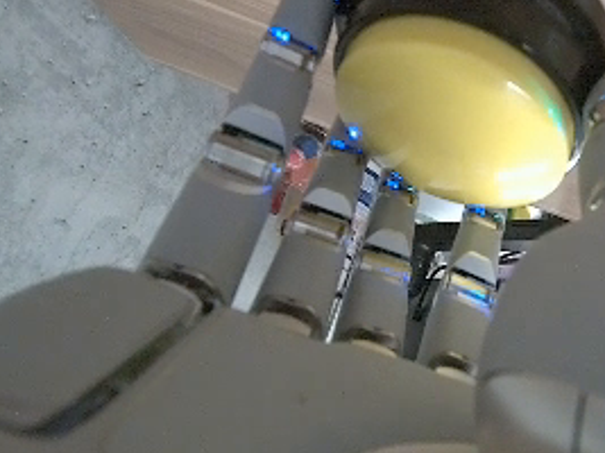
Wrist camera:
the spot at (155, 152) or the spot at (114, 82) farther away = spot at (155, 152)
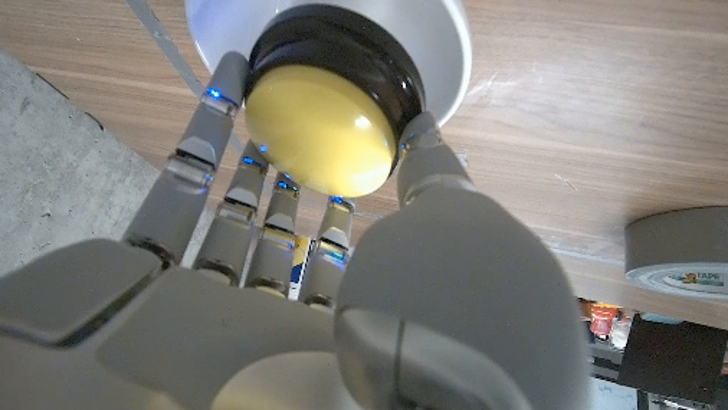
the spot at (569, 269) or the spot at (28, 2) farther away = spot at (569, 269)
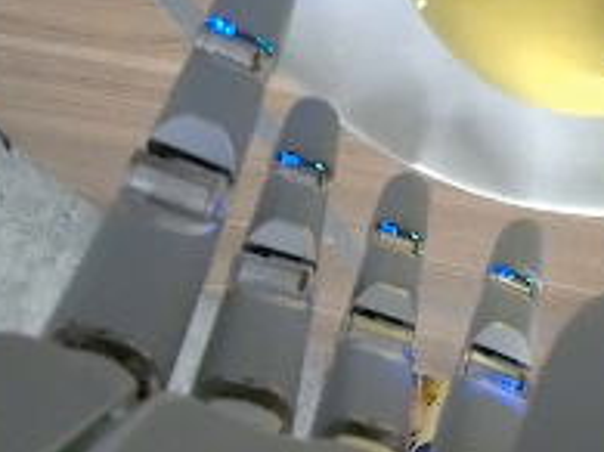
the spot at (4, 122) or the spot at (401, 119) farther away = spot at (4, 122)
